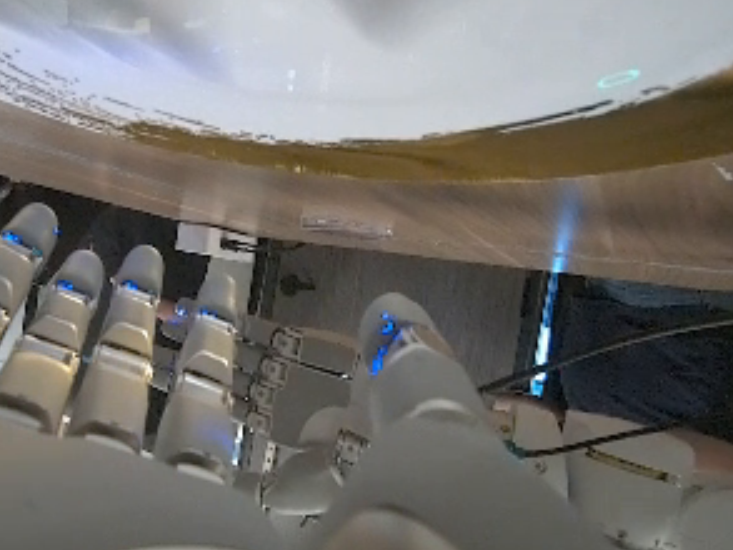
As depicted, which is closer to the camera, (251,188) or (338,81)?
(338,81)

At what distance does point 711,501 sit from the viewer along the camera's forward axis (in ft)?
1.162

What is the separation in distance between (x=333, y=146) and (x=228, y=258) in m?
0.767

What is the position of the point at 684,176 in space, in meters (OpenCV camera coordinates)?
(0.127, -0.038, 0.283)

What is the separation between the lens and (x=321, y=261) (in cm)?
209.9

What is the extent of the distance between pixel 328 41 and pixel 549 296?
1784 mm

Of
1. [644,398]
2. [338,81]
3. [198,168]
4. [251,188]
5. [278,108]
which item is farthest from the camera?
[644,398]

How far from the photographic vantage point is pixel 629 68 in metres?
0.172

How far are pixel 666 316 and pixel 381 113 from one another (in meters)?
1.396

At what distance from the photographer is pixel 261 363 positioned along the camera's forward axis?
1.379ft

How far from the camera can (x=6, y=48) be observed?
0.175 meters

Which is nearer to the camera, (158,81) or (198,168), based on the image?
(158,81)

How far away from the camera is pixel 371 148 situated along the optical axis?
0.252 metres

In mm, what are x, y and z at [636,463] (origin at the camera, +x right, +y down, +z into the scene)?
(149, 103, 374)

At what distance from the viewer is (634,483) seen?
36.9 cm

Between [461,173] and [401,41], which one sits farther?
[461,173]

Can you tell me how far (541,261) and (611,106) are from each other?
57.3 centimetres

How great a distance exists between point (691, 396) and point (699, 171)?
4.365 feet

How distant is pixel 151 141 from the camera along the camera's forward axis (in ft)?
0.804

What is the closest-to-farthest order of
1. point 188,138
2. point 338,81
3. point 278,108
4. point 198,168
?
1. point 338,81
2. point 278,108
3. point 188,138
4. point 198,168

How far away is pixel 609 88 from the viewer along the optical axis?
0.185 m

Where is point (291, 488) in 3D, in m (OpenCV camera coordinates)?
(-0.056, 0.146, 0.404)

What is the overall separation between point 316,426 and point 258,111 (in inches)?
9.52
